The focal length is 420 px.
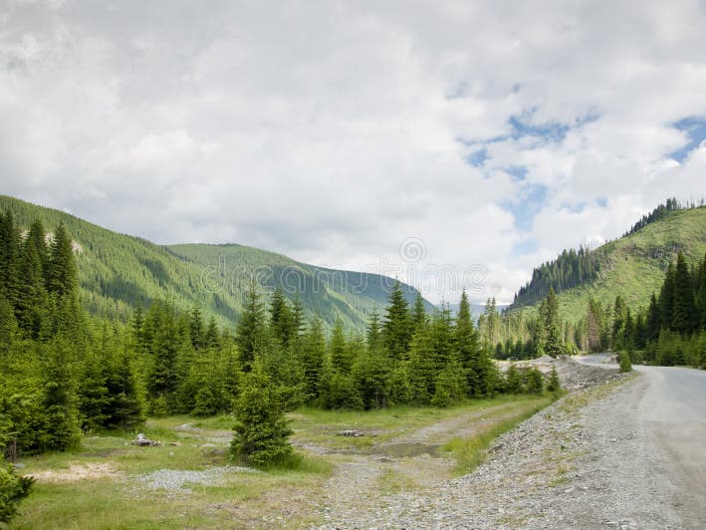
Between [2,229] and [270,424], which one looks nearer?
[270,424]

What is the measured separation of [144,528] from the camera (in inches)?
428

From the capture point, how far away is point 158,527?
11022 millimetres

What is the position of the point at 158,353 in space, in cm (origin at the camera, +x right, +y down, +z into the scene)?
(-2115, 965, 4545)

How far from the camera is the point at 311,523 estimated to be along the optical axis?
1221 centimetres

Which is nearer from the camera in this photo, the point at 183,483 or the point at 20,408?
the point at 20,408

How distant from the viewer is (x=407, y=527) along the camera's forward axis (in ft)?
38.1

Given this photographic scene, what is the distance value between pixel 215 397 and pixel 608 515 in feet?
122

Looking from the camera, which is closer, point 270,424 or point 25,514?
point 25,514

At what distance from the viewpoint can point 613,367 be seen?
69.6 meters

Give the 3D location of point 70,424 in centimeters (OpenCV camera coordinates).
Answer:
(-1428, 809, 2104)

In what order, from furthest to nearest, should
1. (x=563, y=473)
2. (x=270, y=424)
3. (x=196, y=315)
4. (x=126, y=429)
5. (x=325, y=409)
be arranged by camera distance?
(x=196, y=315) → (x=325, y=409) → (x=126, y=429) → (x=270, y=424) → (x=563, y=473)

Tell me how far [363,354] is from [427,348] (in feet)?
22.9

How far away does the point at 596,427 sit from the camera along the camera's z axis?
67.2 feet

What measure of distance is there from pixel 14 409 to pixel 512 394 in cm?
5192

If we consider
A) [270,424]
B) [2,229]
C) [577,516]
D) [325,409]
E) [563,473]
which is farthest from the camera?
[2,229]

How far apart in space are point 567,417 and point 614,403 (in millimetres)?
4567

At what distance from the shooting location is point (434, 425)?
110 ft

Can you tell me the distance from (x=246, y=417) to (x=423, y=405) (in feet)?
91.9

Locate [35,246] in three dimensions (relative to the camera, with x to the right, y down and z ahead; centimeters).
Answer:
(-5994, -337, 7863)

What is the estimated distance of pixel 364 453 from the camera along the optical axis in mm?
25147

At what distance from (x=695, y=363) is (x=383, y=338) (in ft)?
153

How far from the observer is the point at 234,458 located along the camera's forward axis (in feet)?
65.5
